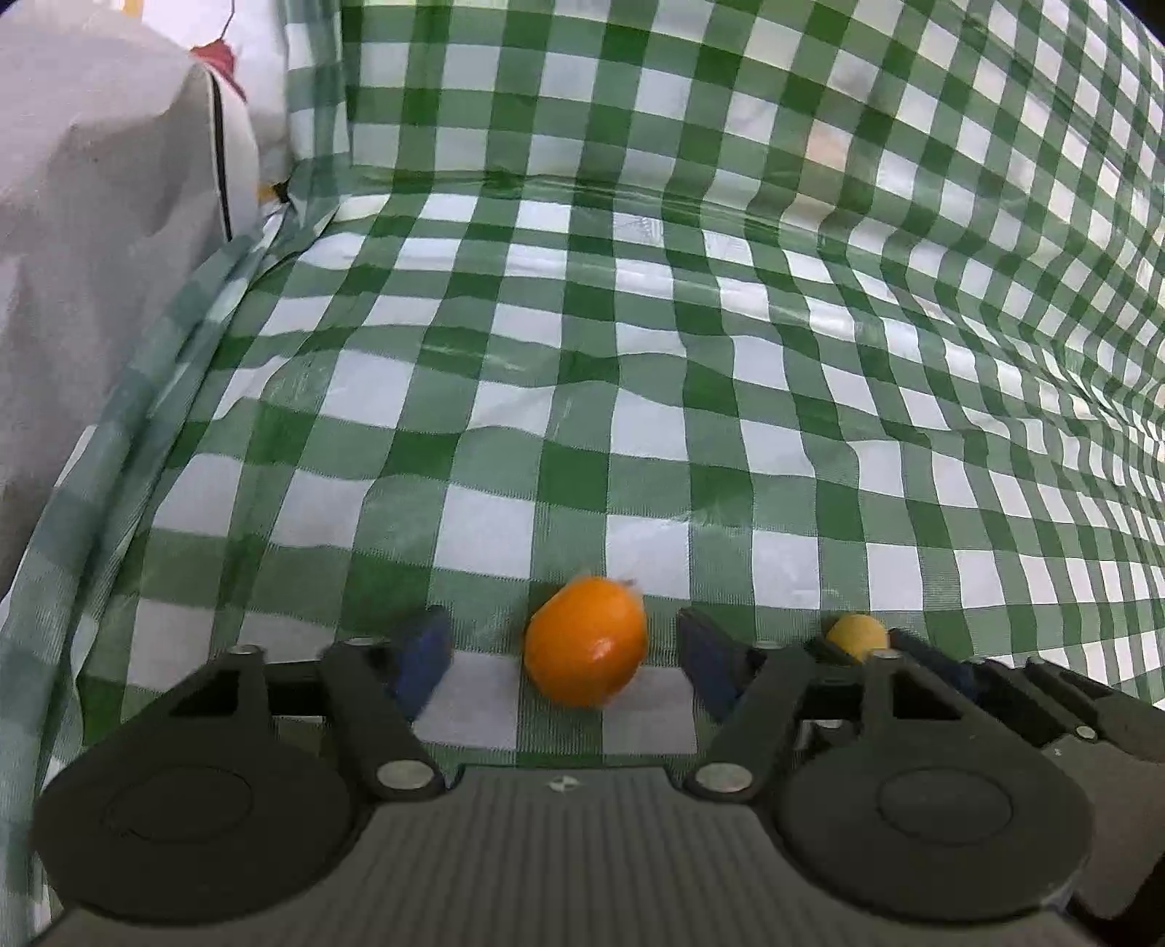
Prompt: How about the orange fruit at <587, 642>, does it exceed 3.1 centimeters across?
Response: yes

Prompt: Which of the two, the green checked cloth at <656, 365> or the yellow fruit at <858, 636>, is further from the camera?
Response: green checked cloth

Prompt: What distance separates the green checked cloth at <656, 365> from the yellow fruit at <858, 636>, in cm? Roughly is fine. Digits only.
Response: 15

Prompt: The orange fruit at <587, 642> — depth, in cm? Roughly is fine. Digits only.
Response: 15

